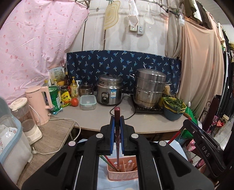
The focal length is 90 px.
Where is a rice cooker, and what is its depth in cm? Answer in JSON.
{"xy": [110, 90], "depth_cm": 76.6}
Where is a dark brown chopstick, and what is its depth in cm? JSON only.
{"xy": [117, 131], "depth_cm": 11.9}
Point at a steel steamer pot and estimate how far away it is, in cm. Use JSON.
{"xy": [150, 87], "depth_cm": 67.2}
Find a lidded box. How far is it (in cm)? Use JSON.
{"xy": [88, 102], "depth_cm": 73.1}
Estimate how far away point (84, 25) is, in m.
0.858
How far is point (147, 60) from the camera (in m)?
0.934
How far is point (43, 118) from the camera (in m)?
0.437
